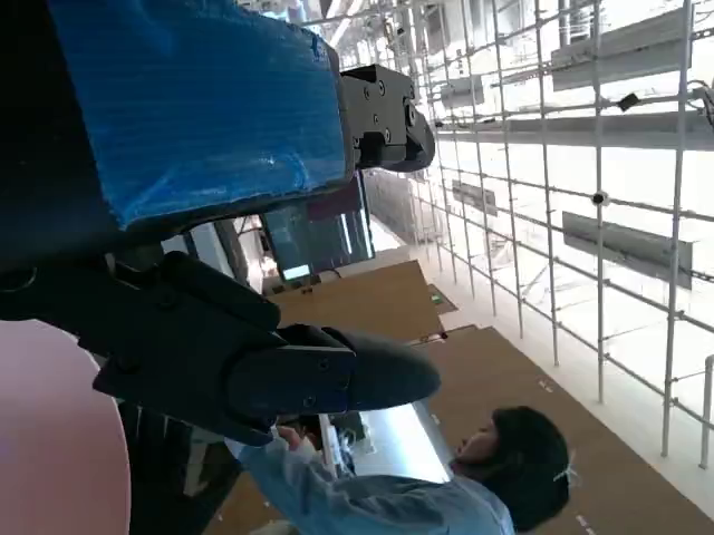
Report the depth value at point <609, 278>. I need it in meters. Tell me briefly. The distance from the camera to point <609, 278> is 3.13 metres.
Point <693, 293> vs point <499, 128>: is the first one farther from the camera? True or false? false
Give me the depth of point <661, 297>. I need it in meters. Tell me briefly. Measured from the camera, point <661, 297> is 2.72 metres away.
